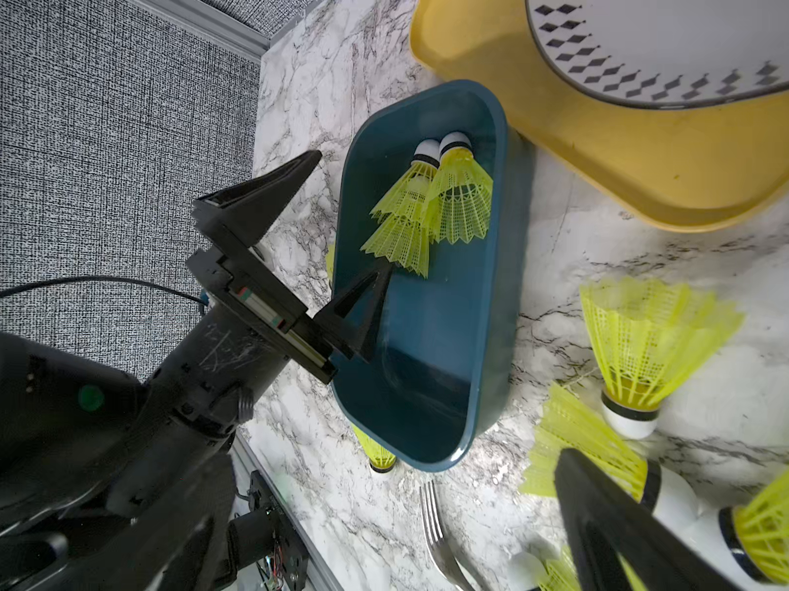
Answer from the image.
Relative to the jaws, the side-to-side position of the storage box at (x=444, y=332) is 4.4 centimetres to the right.
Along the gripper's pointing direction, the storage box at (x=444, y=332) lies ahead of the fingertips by 18.5 centimetres.
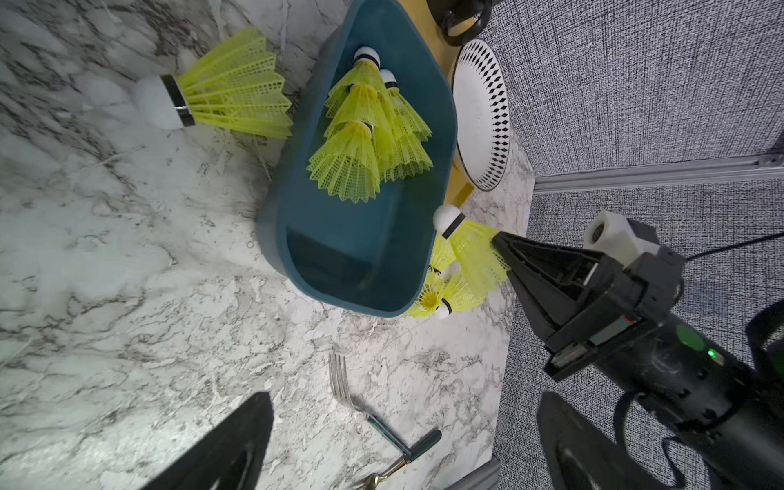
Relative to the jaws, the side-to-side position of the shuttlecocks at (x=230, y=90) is 10.2 centimetres to the left.
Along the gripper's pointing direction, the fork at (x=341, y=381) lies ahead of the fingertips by 13.7 centimetres.
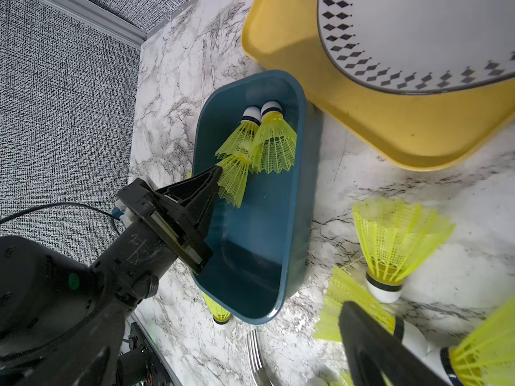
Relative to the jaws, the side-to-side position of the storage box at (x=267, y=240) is 4.8 centimetres to the right.
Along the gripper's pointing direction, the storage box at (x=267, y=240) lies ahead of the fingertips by 17.6 centimetres.
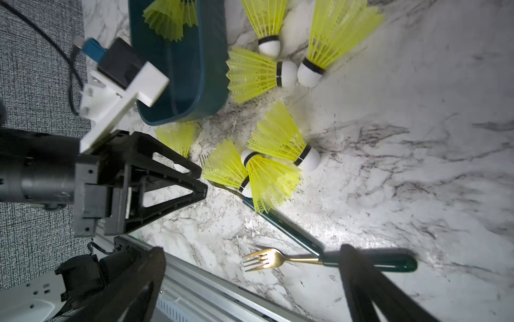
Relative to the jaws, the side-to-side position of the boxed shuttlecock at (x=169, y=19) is 13.7 centimetres to the left.
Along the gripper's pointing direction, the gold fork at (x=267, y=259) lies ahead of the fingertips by 10.4 centimetres.
